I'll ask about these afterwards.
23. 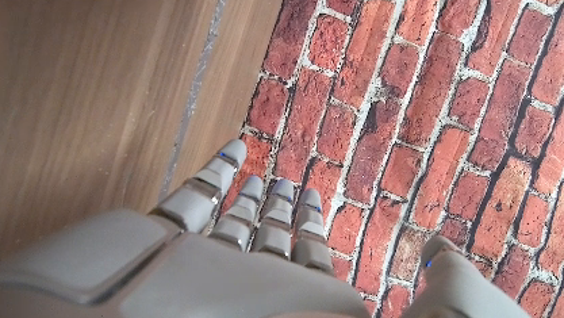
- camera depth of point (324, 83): 54 centimetres
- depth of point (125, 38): 16 centimetres
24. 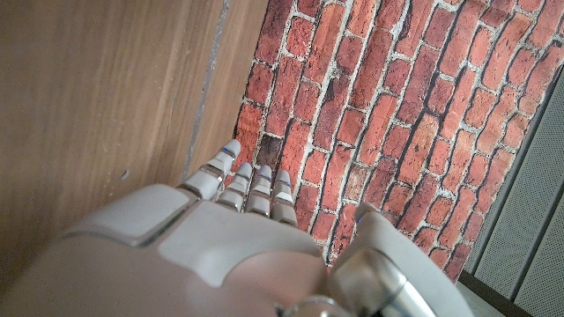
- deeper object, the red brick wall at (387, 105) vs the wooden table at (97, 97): the red brick wall
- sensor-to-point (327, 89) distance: 52 centimetres
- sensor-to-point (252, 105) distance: 50 centimetres
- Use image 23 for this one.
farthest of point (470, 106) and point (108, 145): point (470, 106)
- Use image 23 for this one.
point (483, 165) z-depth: 52 centimetres
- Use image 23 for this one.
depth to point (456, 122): 53 centimetres
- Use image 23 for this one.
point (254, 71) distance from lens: 48 centimetres
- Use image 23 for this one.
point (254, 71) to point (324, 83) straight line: 13 centimetres
